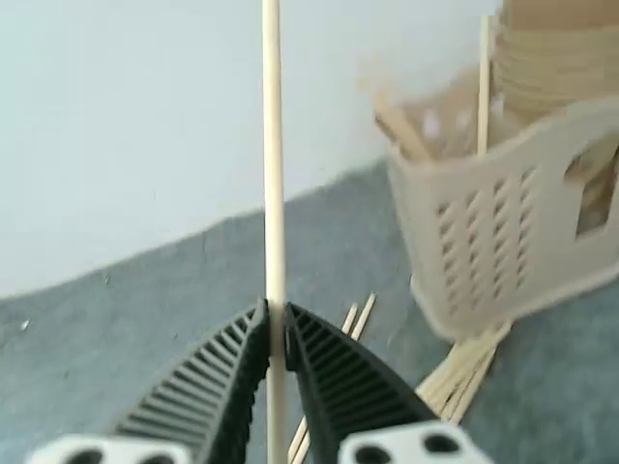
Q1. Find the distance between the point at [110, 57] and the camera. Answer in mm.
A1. 384

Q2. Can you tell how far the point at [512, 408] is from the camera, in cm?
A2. 26.9

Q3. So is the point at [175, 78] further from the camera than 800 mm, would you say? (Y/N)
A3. N.

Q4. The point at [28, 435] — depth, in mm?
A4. 375

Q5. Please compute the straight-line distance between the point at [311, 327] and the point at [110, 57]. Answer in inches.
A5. 14.5

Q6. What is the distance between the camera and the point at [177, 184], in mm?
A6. 457

